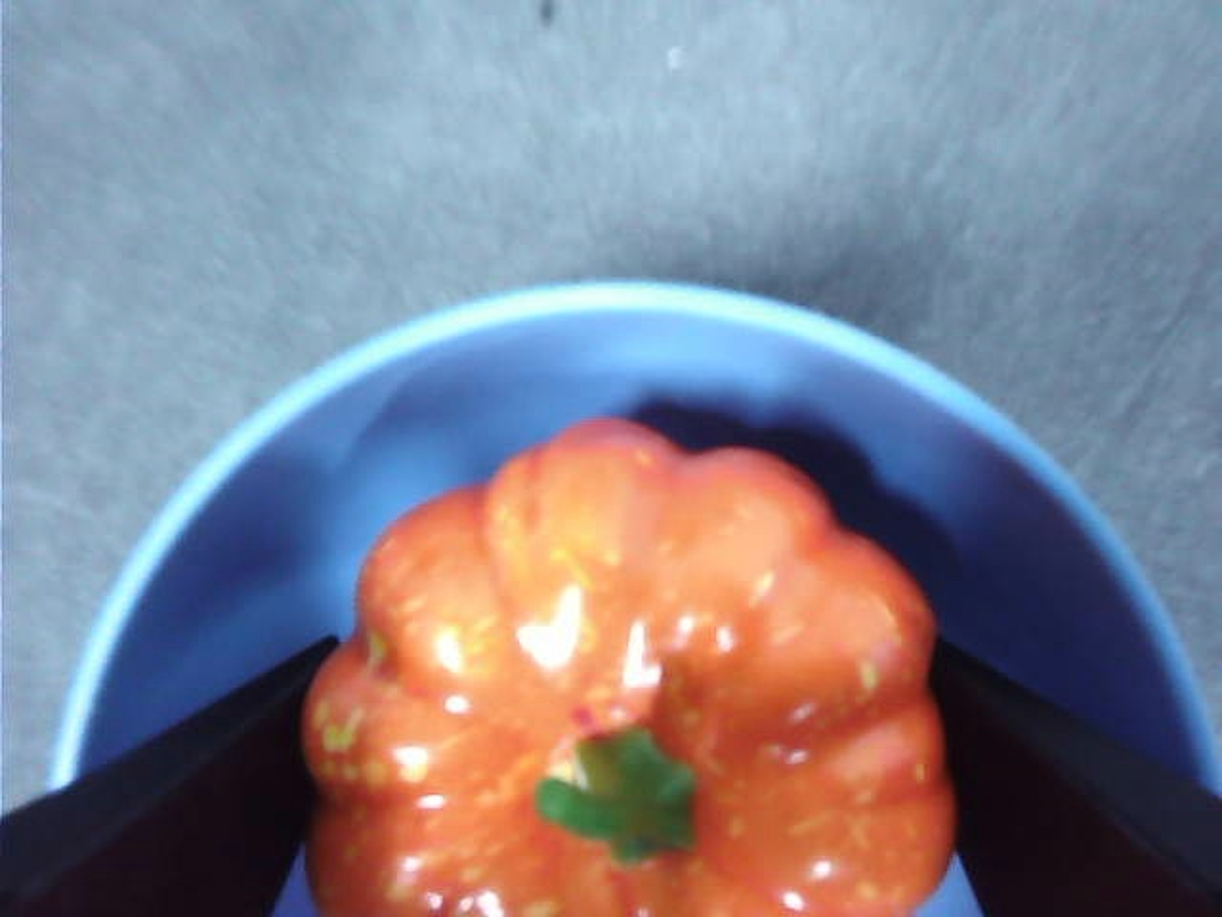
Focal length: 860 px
I want the one farther from the camera, the bowl near [230, 556] or the pumpkin near [629, 669]. Answer: The bowl
distance from camera to the green stem near [621, 791]? No need to be exact. Answer: 9 centimetres
Does the width of the green stem near [621, 791] exceed 3 centimetres? Reply YES or NO. Answer: NO
